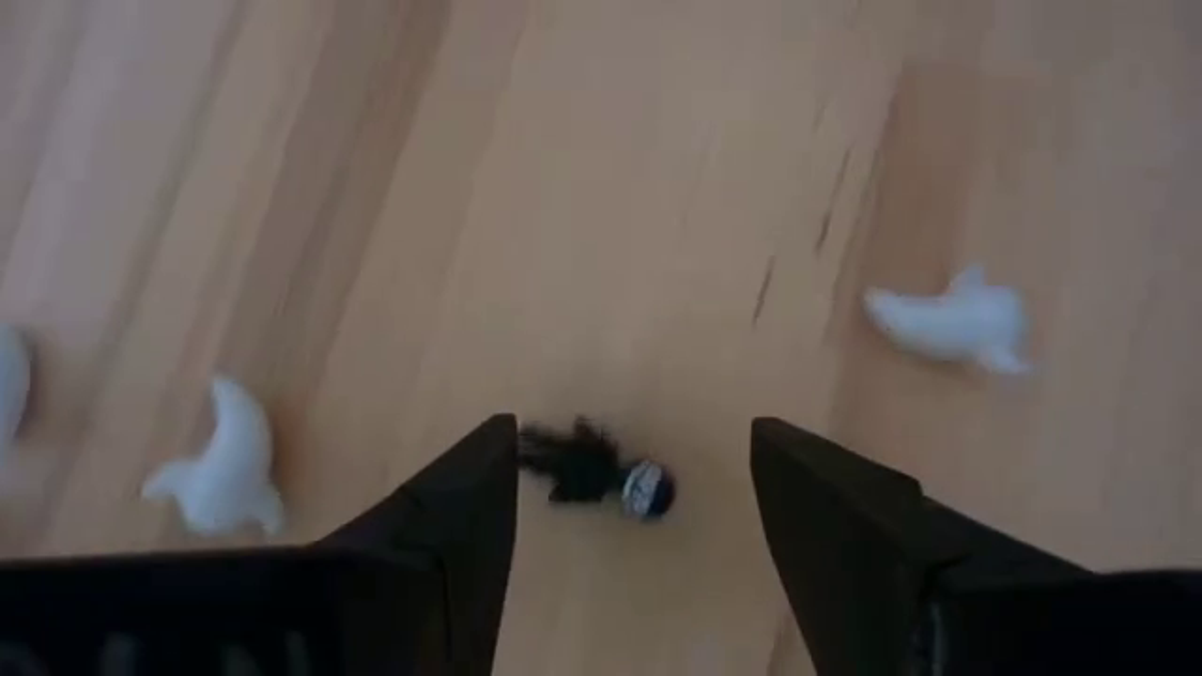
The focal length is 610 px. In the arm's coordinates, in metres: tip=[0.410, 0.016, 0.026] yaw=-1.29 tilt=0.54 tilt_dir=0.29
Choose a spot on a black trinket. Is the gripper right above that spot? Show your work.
Black trinket: pixel (601, 477)
Going straight down, the gripper lands at: (653, 451)
Error right in the picture ~ -0.012 m
Error up in the picture ~ -0.005 m
Picture right, in the arm's axes = (cos(yaw), sin(yaw)) = (cos(-1.29), sin(-1.29)) = (0.277, -0.961)
Picture up, in the arm's axes = (-sin(yaw), cos(yaw)) = (0.961, 0.277)
Move = error right * picture right + error up * picture up = -0.012 * (0.277, -0.961) + (-0.005) * (0.961, 0.277) = (-0.008, 0.010) m
Target = tip + move = (0.410, 0.016) + (-0.008, 0.010) = (0.402, 0.026) m
Length of the move = sqrt((-0.008)**2 + 0.010**2) = 0.013 m
Lined up (within 0.02 m)? 0.013 < 0.02, so yes
